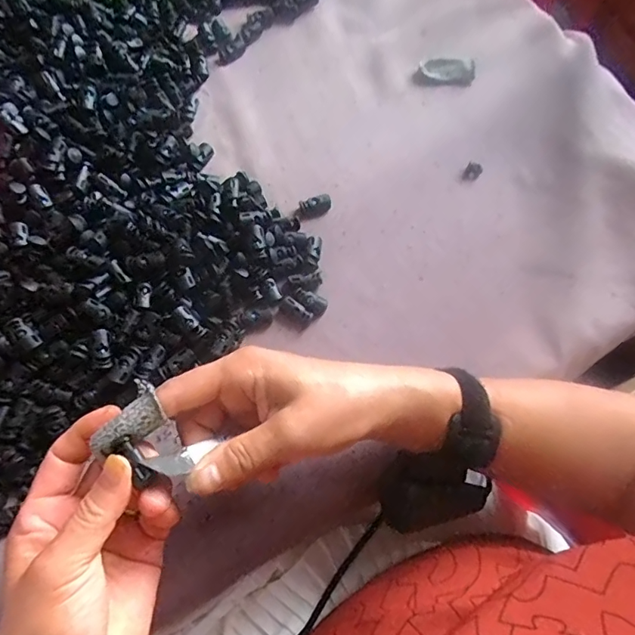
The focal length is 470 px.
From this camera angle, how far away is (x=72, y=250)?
33.0 centimetres

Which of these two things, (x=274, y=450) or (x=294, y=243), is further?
(x=294, y=243)

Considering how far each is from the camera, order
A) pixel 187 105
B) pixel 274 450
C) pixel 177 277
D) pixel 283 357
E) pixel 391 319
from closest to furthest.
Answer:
pixel 274 450 → pixel 283 357 → pixel 177 277 → pixel 391 319 → pixel 187 105

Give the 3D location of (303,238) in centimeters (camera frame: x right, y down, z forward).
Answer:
(-1.2, -6.5, 39.2)

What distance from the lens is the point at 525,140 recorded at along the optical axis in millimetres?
438

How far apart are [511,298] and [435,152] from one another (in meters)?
0.160

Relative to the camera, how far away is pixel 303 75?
0.475 metres

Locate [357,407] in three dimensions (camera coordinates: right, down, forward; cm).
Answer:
(2.1, 4.8, 25.5)

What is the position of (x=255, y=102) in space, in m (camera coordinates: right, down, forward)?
(-0.060, -0.209, 0.460)

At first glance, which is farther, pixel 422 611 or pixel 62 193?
pixel 62 193

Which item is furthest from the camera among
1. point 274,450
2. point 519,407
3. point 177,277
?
point 177,277

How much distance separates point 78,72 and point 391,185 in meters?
0.284

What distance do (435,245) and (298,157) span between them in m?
0.149

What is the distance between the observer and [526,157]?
17.03 inches

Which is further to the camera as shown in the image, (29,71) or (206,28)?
(206,28)

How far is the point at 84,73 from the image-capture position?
1.315 ft

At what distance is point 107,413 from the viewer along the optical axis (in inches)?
10.15

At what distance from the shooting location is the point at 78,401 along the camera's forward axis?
0.321 m

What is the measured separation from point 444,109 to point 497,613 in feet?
1.392

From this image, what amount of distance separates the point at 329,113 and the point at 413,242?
0.164m

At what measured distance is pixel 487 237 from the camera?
1.328 feet

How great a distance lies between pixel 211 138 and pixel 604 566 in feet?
1.390

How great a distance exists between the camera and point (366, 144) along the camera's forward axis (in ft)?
1.469
